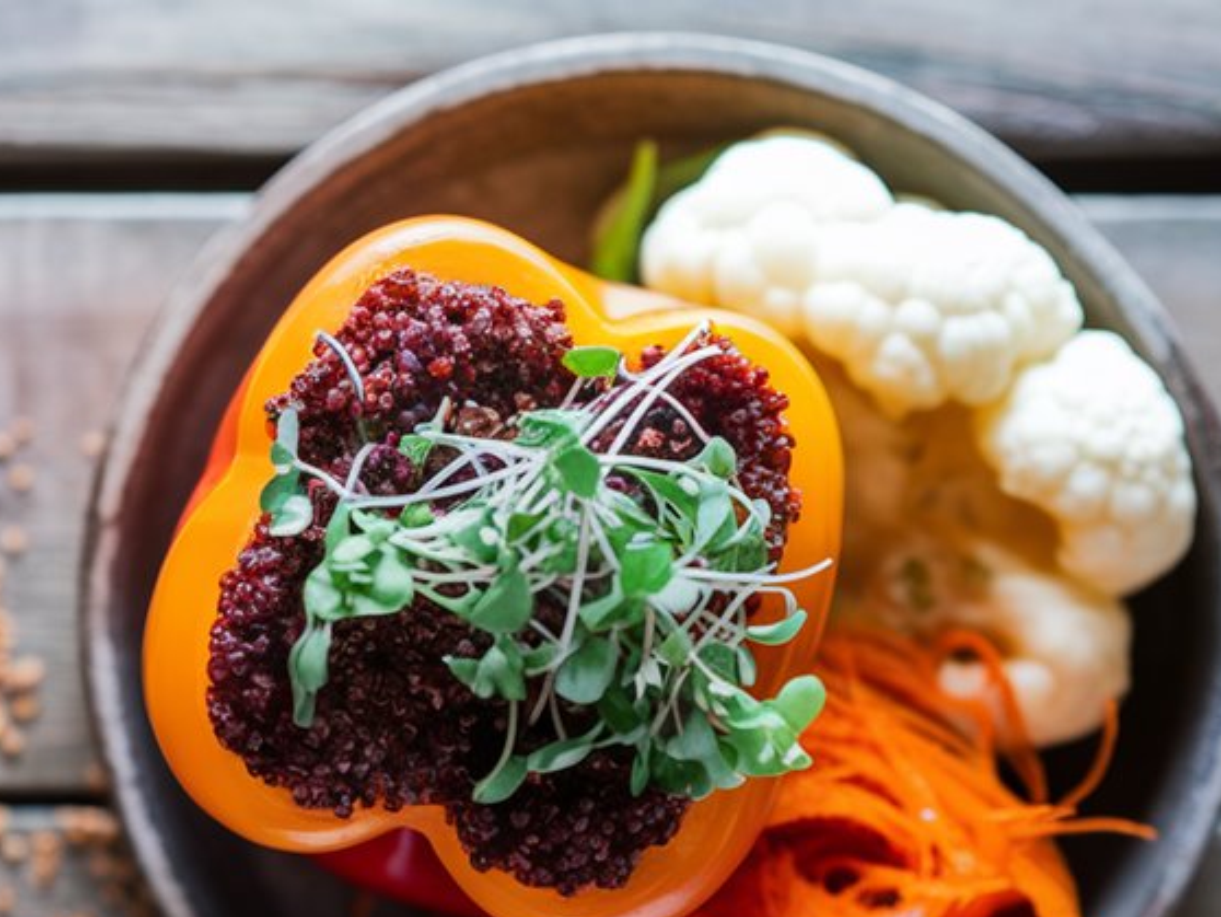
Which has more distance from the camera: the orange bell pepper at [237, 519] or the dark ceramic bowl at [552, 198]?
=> The dark ceramic bowl
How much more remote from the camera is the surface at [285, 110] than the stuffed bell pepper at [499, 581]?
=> 12 cm
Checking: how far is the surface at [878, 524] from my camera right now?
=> 43 cm
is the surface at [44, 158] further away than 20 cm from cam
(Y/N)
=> Y
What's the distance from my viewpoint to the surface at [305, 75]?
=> 47 cm
